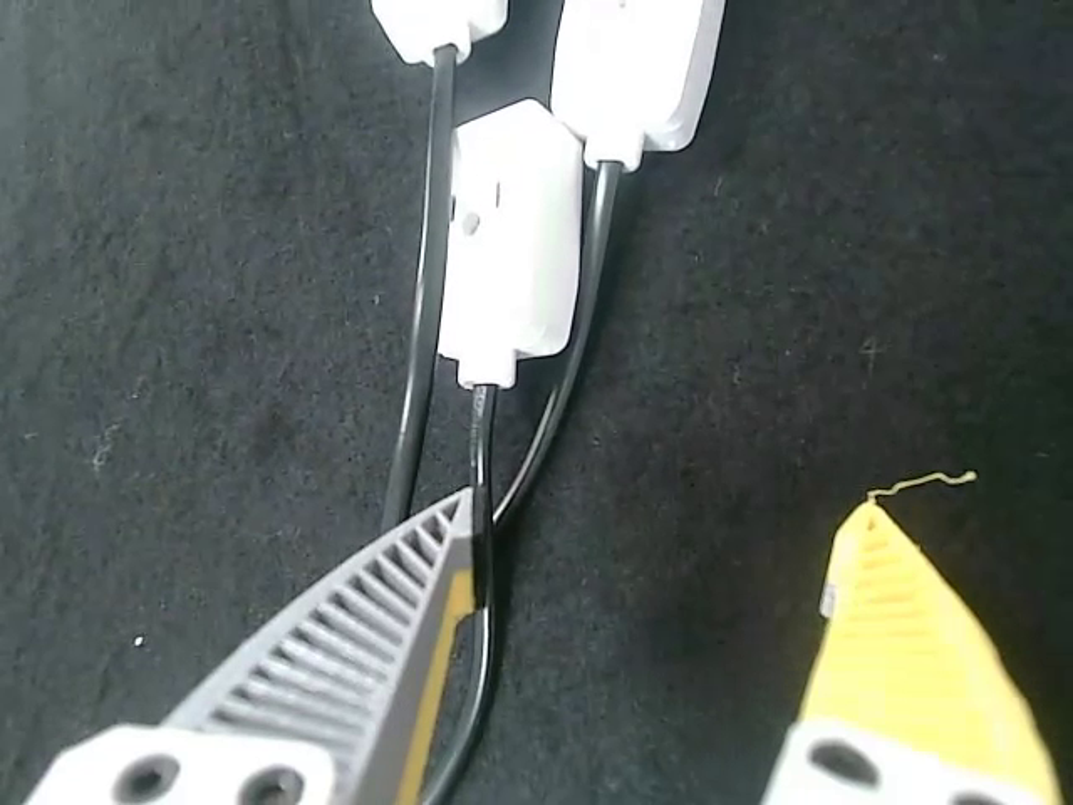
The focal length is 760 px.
**Question:** Width of the smooth white rectangular outlet socket at 515,218 please. (Unit: m) A rough figure will do. Use a full sentence.
**Answer:** To fit around the smooth white rectangular outlet socket at 515,218, the fingers should spread 0.03 meters.

**Question:** Compute the depth of the smooth white rectangular outlet socket at 515,218 in camera coordinates. (Unit: m) A rough figure will do. Use a full sentence.
**Answer:** Seen from the camera, the smooth white rectangular outlet socket at 515,218 lies at a depth of 0.15 meters.

**Question:** longest dimension the smooth white rectangular outlet socket at 515,218
(Unit: m) A rough figure will do. Use a full sentence.
**Answer:** Taking its longest dimension, the smooth white rectangular outlet socket at 515,218 measures about 0.06 meters.

